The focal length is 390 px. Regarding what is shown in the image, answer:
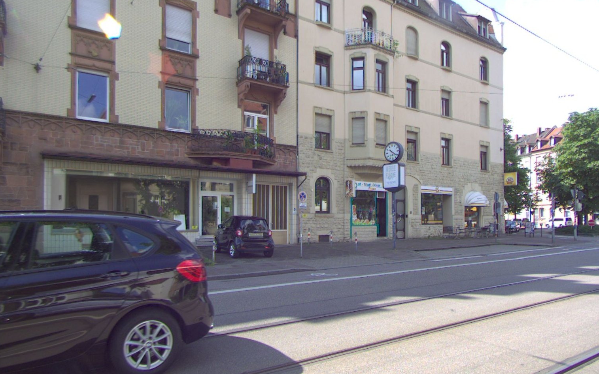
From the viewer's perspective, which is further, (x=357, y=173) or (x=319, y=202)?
(x=319, y=202)

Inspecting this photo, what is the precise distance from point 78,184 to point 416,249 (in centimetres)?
1493

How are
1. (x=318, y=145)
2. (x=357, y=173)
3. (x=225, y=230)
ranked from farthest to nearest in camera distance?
1. (x=357, y=173)
2. (x=318, y=145)
3. (x=225, y=230)

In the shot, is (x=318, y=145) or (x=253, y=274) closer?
(x=253, y=274)

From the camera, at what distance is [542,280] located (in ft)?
29.7

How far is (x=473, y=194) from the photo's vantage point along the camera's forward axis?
97.1 feet

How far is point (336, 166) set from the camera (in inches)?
898

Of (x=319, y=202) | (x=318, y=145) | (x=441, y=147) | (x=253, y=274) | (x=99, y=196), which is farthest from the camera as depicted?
(x=441, y=147)

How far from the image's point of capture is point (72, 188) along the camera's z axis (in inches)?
593

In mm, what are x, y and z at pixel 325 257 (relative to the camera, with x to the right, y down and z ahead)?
(991, 2614, 14901)

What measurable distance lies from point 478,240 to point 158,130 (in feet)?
62.3

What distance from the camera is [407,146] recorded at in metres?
29.7

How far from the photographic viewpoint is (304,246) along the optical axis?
17910 millimetres

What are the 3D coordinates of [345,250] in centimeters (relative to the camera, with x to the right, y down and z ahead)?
(200, 266, 1685)

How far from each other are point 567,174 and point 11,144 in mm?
49435

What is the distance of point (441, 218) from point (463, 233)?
1.85 meters

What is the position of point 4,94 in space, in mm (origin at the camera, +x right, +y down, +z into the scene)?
(-10570, -3187, 14060)

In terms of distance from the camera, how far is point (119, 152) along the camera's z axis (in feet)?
52.8

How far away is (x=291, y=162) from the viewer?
69.0 feet

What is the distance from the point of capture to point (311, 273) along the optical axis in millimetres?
10690

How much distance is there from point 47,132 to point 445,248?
729 inches

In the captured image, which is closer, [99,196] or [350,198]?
[99,196]

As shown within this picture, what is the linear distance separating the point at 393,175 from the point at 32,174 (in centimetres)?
1521
